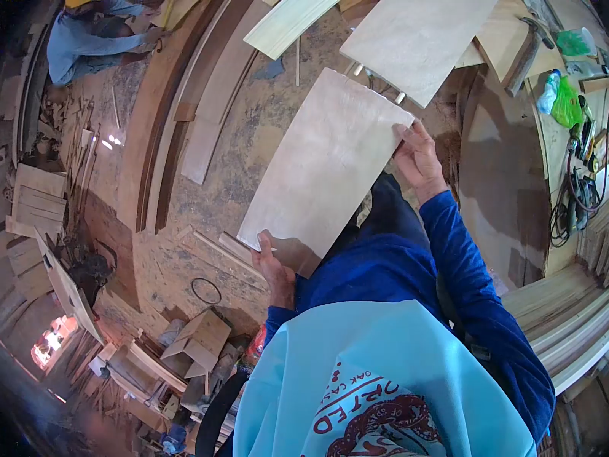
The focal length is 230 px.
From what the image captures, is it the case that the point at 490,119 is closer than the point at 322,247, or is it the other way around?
the point at 322,247

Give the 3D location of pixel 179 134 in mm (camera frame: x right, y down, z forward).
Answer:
(-832, -607, 1288)

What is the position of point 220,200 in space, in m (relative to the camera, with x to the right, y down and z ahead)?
(-0.572, -0.187, 1.504)

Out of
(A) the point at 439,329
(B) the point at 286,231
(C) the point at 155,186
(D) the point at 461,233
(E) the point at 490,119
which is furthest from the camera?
(C) the point at 155,186

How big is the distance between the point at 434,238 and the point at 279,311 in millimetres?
344

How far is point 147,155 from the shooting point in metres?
1.215

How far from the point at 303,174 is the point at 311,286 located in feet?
0.778

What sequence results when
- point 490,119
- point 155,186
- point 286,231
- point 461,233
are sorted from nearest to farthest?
point 461,233 → point 286,231 → point 490,119 → point 155,186

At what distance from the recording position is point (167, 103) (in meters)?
1.116

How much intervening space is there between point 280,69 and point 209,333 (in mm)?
1898

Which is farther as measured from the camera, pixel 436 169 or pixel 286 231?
pixel 286 231

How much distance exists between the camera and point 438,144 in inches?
44.31

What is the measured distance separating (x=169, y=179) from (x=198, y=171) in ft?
0.830

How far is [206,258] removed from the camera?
173.9cm

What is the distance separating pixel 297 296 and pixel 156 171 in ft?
4.583

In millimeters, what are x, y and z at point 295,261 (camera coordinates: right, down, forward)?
(-21, 75, 536)

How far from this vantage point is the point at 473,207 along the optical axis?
1059 millimetres

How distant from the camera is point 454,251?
0.335 meters

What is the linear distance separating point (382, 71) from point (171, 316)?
285.7 centimetres

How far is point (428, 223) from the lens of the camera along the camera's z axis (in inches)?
15.16

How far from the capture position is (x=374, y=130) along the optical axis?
1.314ft

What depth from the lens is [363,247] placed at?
501 millimetres

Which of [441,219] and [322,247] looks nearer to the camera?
[441,219]
